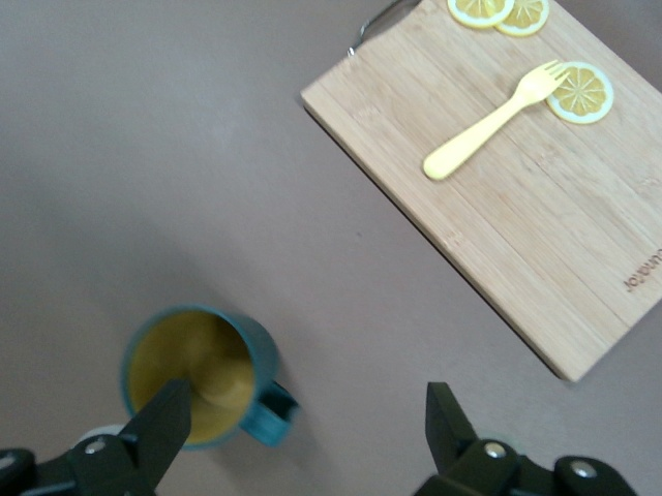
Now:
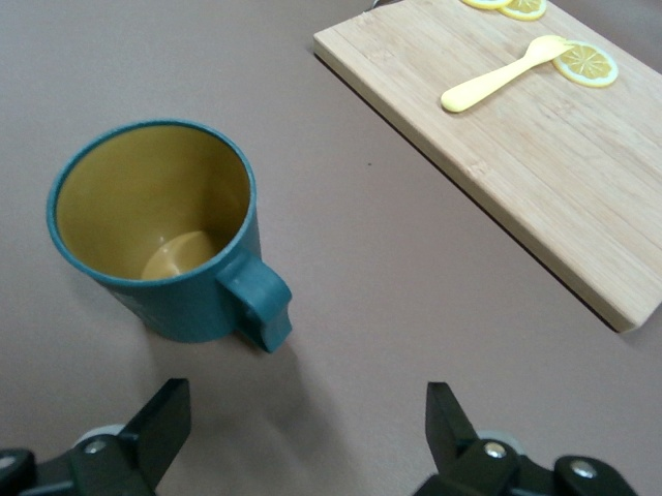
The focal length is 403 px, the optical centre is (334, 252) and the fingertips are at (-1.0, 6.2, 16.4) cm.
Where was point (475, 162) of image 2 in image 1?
[451, 234]
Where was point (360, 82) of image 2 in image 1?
[347, 147]
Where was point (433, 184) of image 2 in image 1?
[416, 250]
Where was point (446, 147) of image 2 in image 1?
[425, 219]
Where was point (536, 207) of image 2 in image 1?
[503, 276]
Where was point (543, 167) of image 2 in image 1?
[515, 232]
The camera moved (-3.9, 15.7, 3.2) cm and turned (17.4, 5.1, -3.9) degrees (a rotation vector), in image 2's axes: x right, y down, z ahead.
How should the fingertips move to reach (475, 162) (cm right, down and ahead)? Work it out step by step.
In image 1: (451, 234)
Lens distortion: small
Without the rotation = (451, 234) rotated by (-17.4, -5.1, 3.9) degrees = (413, 365)
Disparity in y = 365 − 162 = 203 px
Pixels from centre = 365 − 252 = 113 px
Depth = (focal length × move down − pixels from centre × move ahead) / disparity = (403 × 15.7 − 113 × 3.2) / 203 = (6327.1 − 361.6) / 203 = 5965.5 / 203 = 29.4 cm
Right of the camera = (x − centre x) × depth / focal length = (475 − 334) × 29.4 / 403 = 10.3 cm
Down from the camera = (y − centre y) × depth / focal length = (162 − 252) × 29.4 / 403 = -6.6 cm
Offset = (right, down, depth) − fingertips = (10.3, -6.6, 29.4) − (-1.0, 6.2, 16.4) = (11.3, -12.8, 13.0) cm
Is that point where the fingertips would close? no
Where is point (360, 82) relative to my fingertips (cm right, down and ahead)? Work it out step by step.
In image 1: (347, 147)
Lens distortion: small
Without the rotation = (347, 147) rotated by (-17.4, -5.1, 3.9) degrees = (314, 272)
Disparity in y = 272 − 82 = 190 px
Pixels from centre = 272 − 252 = 20 px
Depth = (focal length × move down − pixels from centre × move ahead) / disparity = (403 × 15.7 − 20 × 3.2) / 190 = (6327.1 − 64) / 190 = 6263.1 / 190 = 33.0 cm
Right of the camera ≈ 2.2 cm
Down from the camera ≈ -14.1 cm
Offset = (right, down, depth) − fingertips = (2.2, -14.1, 33.0) − (-1.0, 6.2, 16.4) = (3.2, -20.3, 16.6) cm
Is that point where the fingertips would close? no
